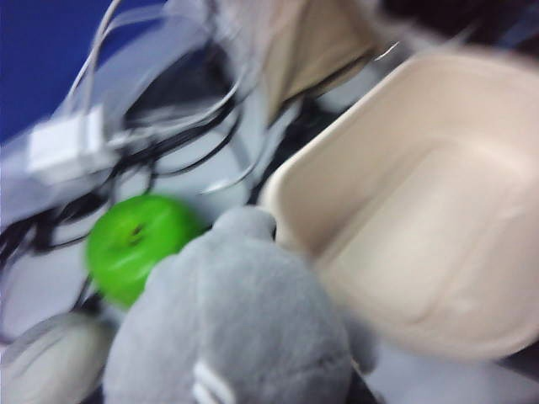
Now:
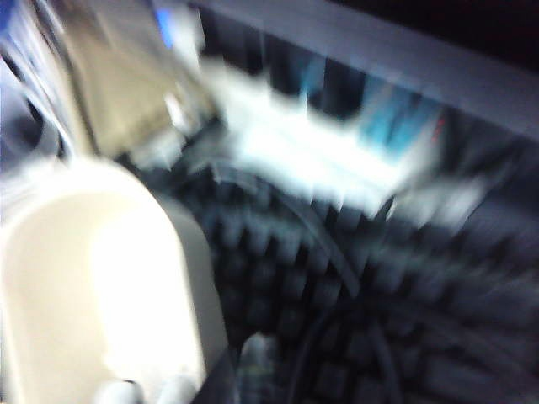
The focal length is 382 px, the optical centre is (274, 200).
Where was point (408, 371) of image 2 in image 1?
out of view
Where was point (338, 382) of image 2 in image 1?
out of view
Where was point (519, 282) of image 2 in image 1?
out of view
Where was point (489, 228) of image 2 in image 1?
out of view
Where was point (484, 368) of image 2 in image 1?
out of view
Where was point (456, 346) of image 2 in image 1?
out of view
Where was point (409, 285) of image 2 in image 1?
out of view
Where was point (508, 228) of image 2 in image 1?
out of view
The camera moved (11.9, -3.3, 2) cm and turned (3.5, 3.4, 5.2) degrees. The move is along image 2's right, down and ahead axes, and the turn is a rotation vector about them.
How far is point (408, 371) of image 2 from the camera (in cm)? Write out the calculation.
Same point in image 1: out of view, so can't triangulate
Estimated depth: about 18.6 cm
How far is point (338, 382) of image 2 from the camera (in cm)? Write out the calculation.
Same point in image 1: out of view, so can't triangulate
Estimated depth: about 19.1 cm
